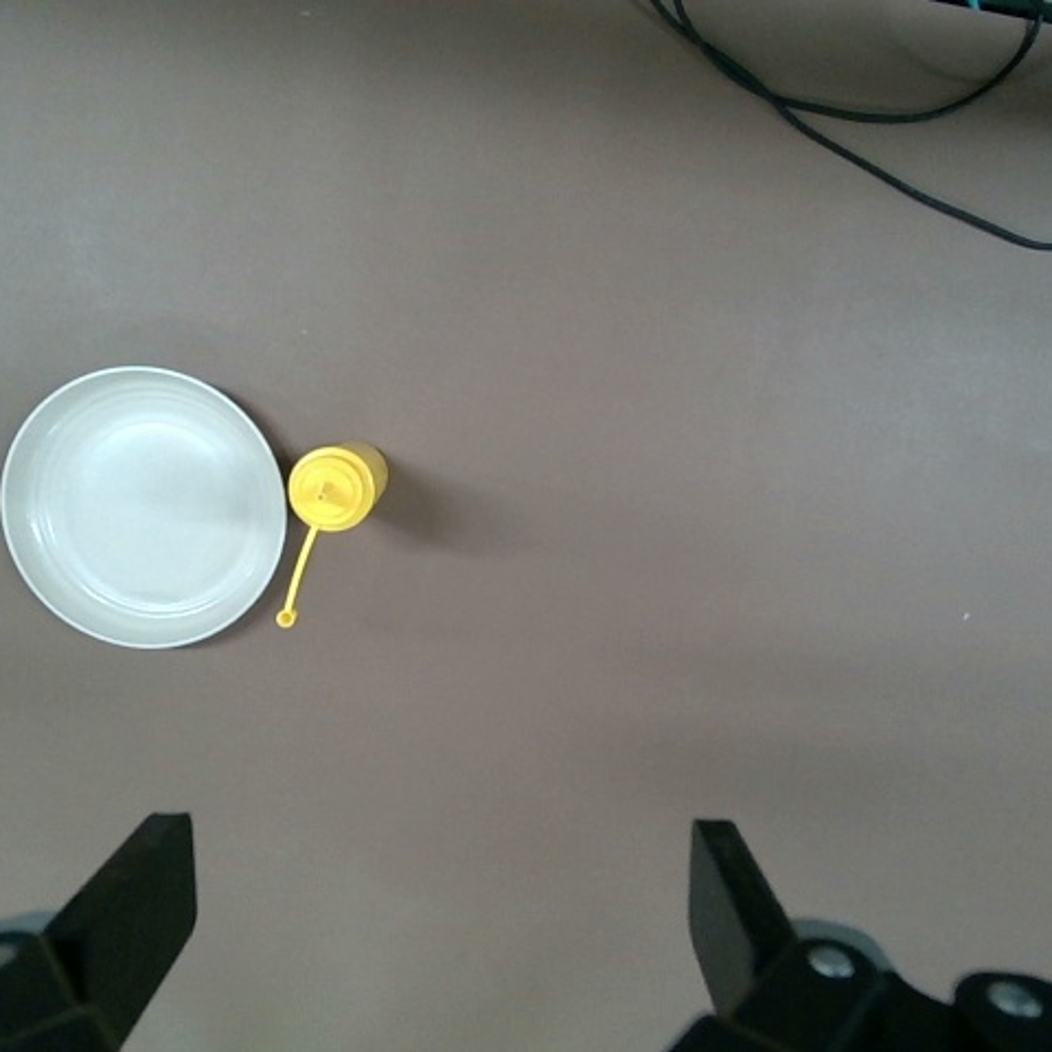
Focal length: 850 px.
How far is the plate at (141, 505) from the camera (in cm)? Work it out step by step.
Real span ≈ 19.7 cm
Opposite edges: (143, 367), (143, 647)
Span in pixels = 647 − 367 = 280 px
Distance = focal length × real span ÷ span in pixels = 850 × 19.7 ÷ 280 = 59.8 cm
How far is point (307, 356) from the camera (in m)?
0.601
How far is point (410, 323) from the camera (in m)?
0.599
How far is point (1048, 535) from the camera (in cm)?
63.1
